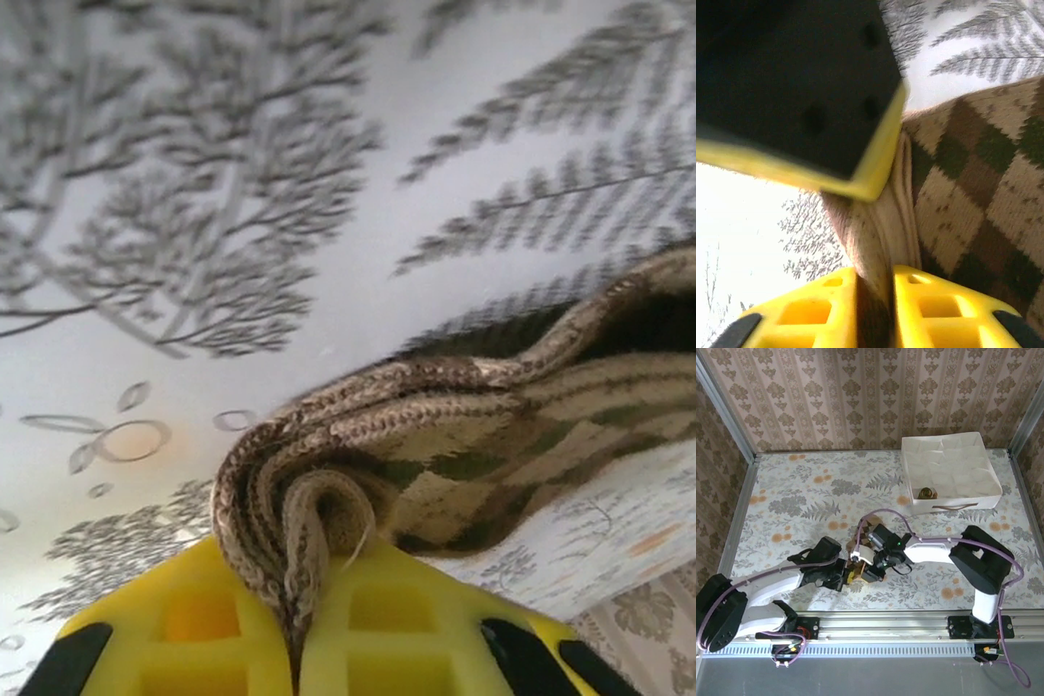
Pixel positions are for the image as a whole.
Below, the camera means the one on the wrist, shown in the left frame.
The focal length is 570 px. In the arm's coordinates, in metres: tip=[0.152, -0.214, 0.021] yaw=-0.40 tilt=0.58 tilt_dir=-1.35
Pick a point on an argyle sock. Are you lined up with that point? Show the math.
Argyle sock: at (499, 435)
Going straight down, the gripper lands at: (273, 495)
Offset right in the picture ≈ 0.035 m
Offset up in the picture ≈ 0.015 m
Picture right, in the arm's axes = (cos(yaw), sin(yaw)) = (cos(-0.40), sin(-0.40)) = (0.921, -0.389)
Picture up, in the arm's axes = (-sin(yaw), cos(yaw)) = (0.389, 0.921)
Move = offset right × picture right + offset up × picture up = 0.035 × (0.921, -0.389) + 0.015 × (0.389, 0.921) = (0.038, 0.000) m
New position = tip + move = (0.152, -0.214) + (0.038, 0.000) = (0.190, -0.214) m
Length of the move = √(0.038² + 0.000²) = 0.038 m
Lined up (within 0.02 m)? 0.038 ≥ 0.02, so no
